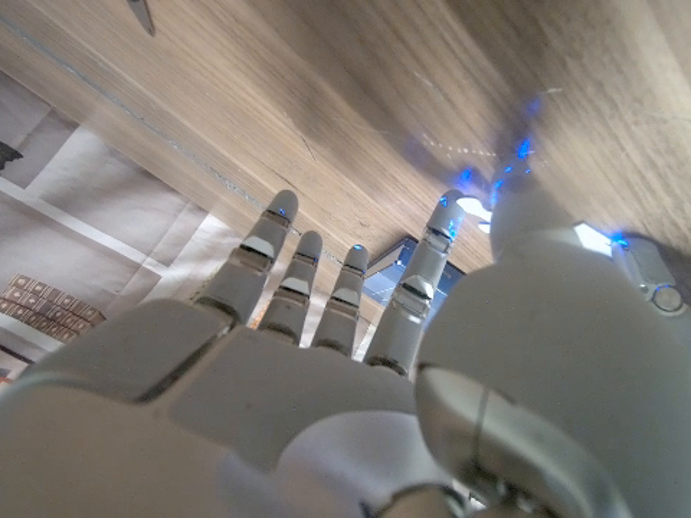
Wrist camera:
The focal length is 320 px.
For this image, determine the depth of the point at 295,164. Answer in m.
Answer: 0.250 m
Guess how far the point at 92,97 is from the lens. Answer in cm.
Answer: 39.1 cm
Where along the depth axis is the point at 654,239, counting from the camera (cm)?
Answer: 12.4 cm
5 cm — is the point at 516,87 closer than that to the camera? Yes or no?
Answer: No
